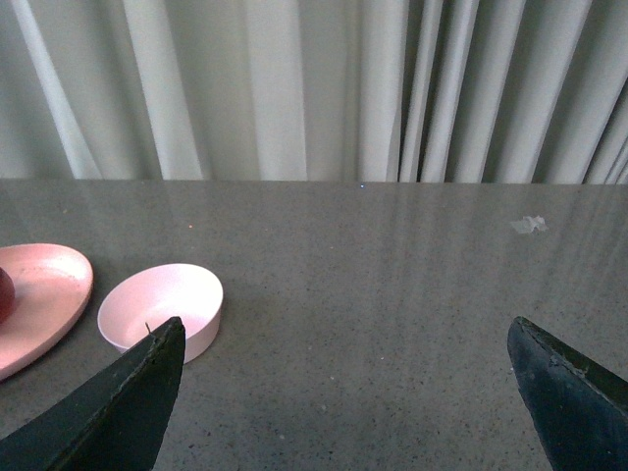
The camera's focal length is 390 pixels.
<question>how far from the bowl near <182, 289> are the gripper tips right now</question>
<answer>14.7 inches</answer>
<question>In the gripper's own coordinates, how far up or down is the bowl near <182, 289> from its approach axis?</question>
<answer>7.8 inches down</answer>
